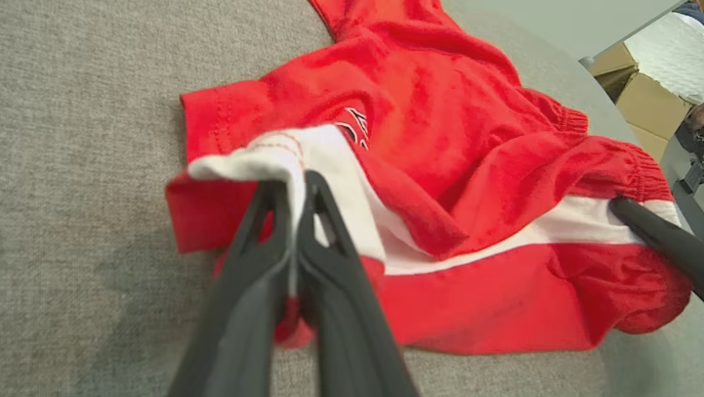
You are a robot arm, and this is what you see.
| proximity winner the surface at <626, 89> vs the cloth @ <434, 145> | the cloth @ <434, 145> |
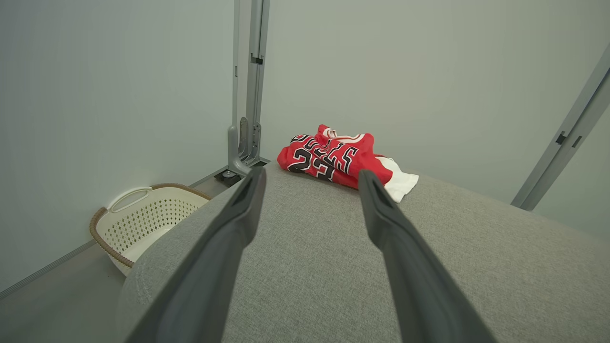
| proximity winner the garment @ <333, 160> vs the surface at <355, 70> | the garment @ <333, 160> |
